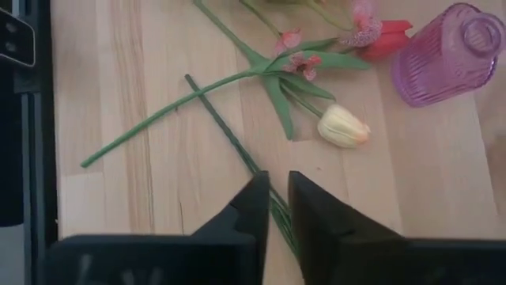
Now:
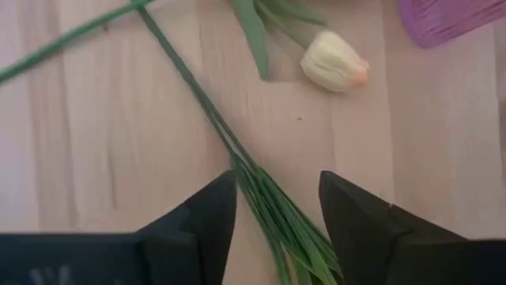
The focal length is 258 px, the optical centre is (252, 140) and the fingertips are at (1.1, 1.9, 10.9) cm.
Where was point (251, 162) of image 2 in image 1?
[282, 202]
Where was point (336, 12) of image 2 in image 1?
[342, 87]
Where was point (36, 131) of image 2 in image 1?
[130, 183]
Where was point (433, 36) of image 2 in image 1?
[421, 100]
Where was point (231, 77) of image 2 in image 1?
[265, 139]
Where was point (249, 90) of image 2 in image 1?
[279, 147]
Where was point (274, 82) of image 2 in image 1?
[298, 141]
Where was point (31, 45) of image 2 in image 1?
[128, 126]
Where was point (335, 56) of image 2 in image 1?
[341, 124]
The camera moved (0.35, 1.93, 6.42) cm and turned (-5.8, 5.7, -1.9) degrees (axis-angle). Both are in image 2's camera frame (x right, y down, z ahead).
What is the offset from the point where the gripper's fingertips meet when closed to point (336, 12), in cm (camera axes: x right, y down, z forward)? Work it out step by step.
Same point in image 1: (342, 87)
Lens distortion: small
Without the rotation = (342, 87) rotated by (5.8, -5.7, 1.9) degrees = (318, 64)
Shift in y = 64 - 12 = 52 px
Pixels from centre = 64 - 140 = -76 px
Depth = (focal length * move down - pixels from centre * move ahead) / shift = (258 * 1.93 - (-76) * 6.42) / 52 = (497.94 - (-487.92)) / 52 = 985.86 / 52 = 19.0 cm
Right of the camera ≈ 6.3 cm
Down from the camera ≈ -9.6 cm
Offset = (right, down, depth) - fingertips = (6.3, -9.6, 19.0) - (1.1, 1.9, 10.9) = (5.2, -11.5, 8.1) cm
Between the fingers? no
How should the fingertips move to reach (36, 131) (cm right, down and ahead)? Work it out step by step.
Same point in image 1: (130, 183)
Lens distortion: small
Without the rotation = (130, 183) rotated by (5.8, -5.7, 1.9) degrees = (98, 153)
Shift in x = 98 - 36 = 62 px
Pixels from centre = 98 - 252 = -154 px
Depth = (focal length * move right - pixels from centre * move ahead) / shift = (258 * 0.35 - (-154) * 6.42) / 62 = (90.3 - (-988.68)) / 62 = 1078.98 / 62 = 17.4 cm
Right of the camera ≈ -14.8 cm
Down from the camera ≈ -0.7 cm
Offset = (right, down, depth) - fingertips = (-14.8, -0.7, 17.4) - (1.1, 1.9, 10.9) = (-15.9, -2.6, 6.5) cm
Between the fingers? no
